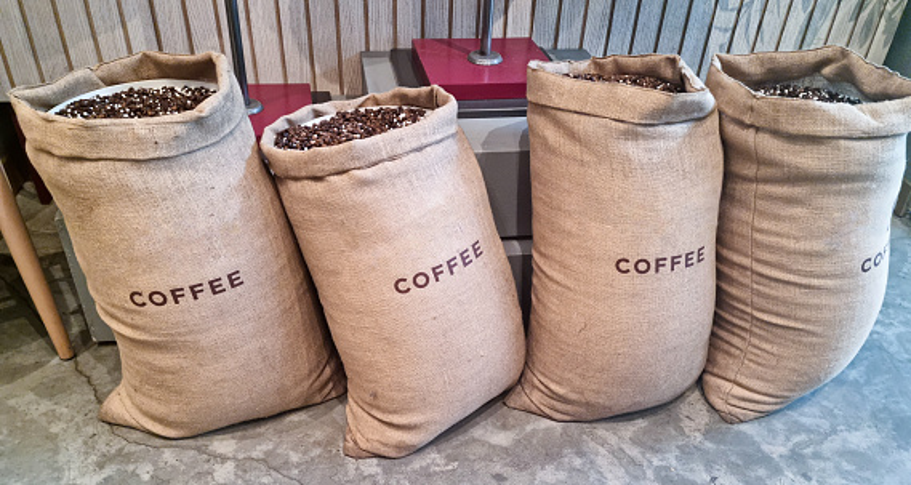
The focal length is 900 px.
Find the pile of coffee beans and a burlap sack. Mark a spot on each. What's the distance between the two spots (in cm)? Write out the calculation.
Pile of coffee beans: at (138, 103), depth ≈ 181.0 cm
Burlap sack: at (183, 252), depth ≈ 171.6 cm
Offset across the image ≈ 32.0 cm
Depth offset = 181.0 − 171.6 = 9.4 cm
Distance = √(offset across the image² + depth offset²) = √(32.0² + 9.4²) = 33.4 cm
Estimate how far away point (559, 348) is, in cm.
192.8
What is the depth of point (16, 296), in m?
2.372
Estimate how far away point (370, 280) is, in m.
1.750
